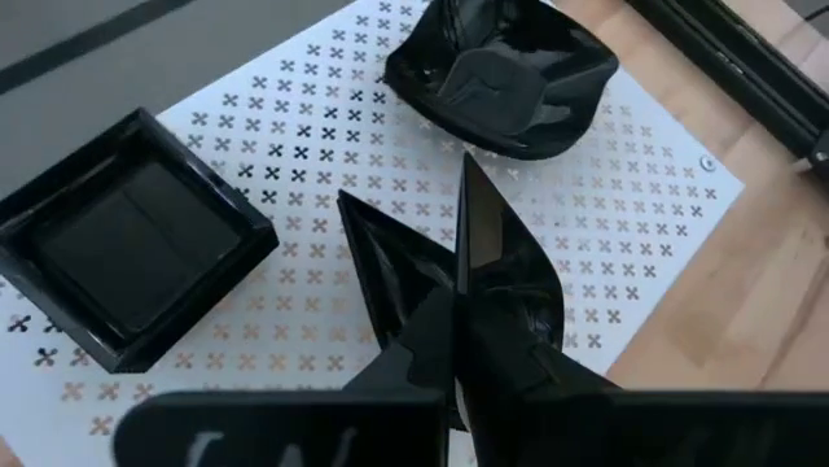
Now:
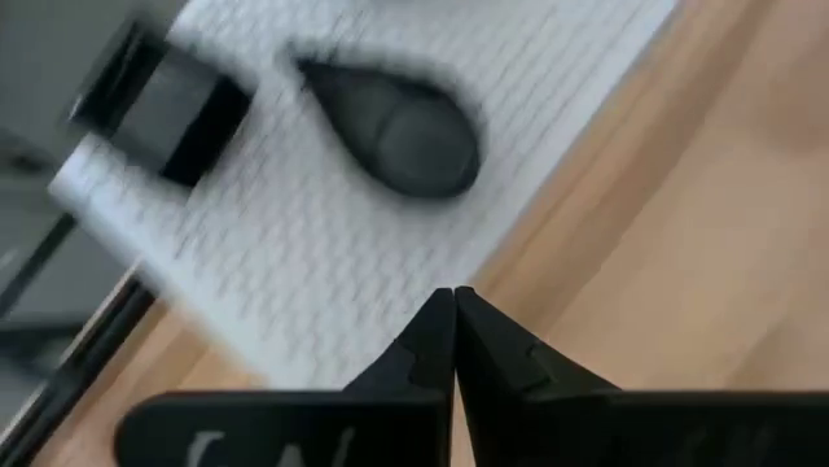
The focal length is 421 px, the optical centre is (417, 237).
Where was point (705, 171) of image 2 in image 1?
[650, 345]
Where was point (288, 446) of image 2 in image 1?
on the gripper
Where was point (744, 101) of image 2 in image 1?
[681, 288]
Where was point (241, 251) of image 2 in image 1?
hidden
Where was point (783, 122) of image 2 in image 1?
[707, 314]
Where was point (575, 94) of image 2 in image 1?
[624, 298]
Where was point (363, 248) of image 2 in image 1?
hidden
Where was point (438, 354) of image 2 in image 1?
on the gripper
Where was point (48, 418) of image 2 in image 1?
out of view
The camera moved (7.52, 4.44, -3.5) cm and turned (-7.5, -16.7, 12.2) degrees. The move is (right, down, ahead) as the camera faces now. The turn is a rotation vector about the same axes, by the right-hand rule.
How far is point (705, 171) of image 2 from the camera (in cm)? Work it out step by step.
In image 1: (650, 345)
Lens distortion: small
Corrected for the turn = (650, 345) rotated by (7.5, 16.7, -12.2) degrees = (857, 230)
Disparity in x = 857 - 705 = 152 px
Pixels from centre = 857 - 417 = 440 px
Depth = (focal length · move right - pixels from centre · move ahead) / disparity = (421 · 7.52 - 440 · (-3.5)) / 152 = (3165.92 - (-1540)) / 152 = 4705.92 / 152 = 31.0 cm
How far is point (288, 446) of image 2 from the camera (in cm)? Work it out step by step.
In image 1: it moves with the camera, so can't triangulate
Depth ≈ 3.5 cm
